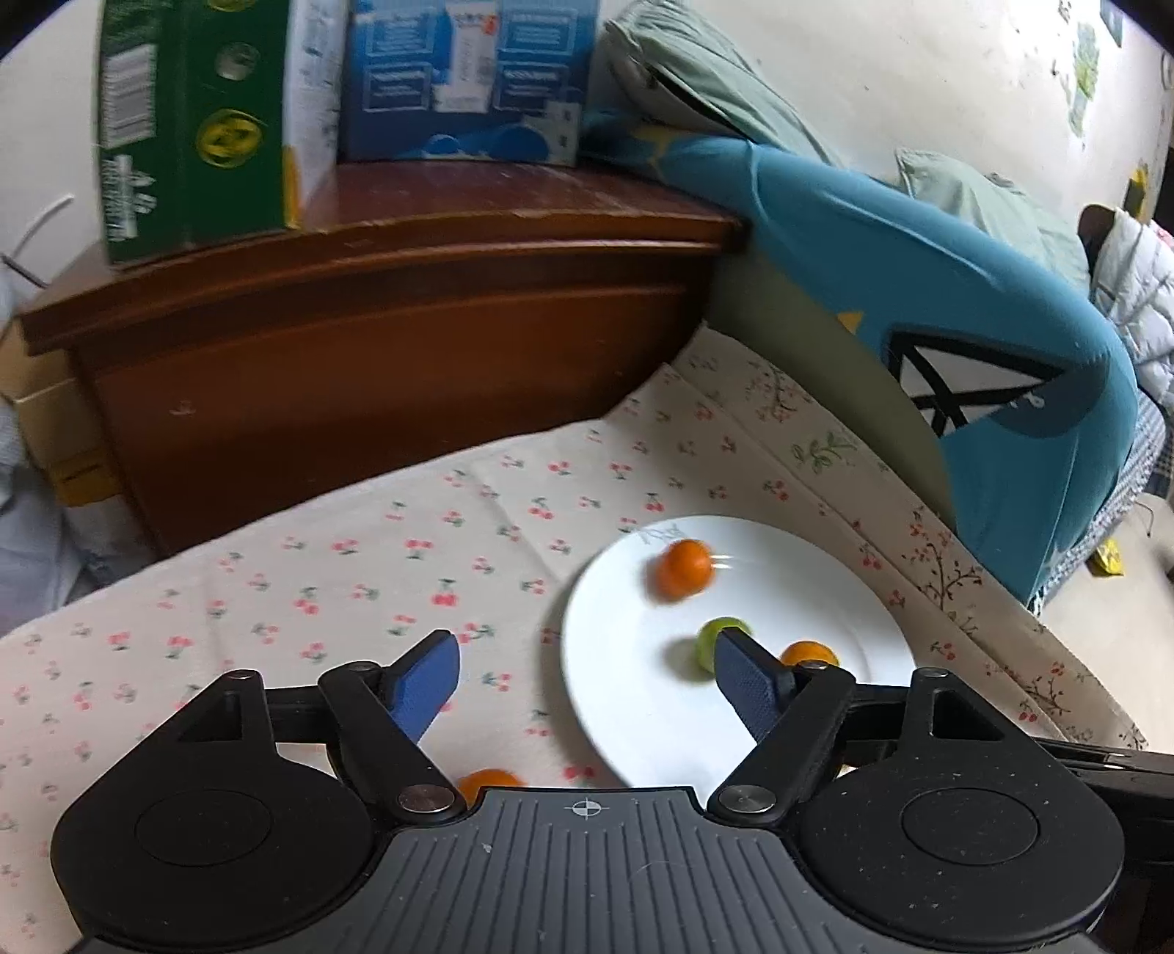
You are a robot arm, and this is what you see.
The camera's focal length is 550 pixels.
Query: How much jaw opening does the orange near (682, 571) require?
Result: 3.5 cm
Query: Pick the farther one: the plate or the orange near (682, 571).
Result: the orange
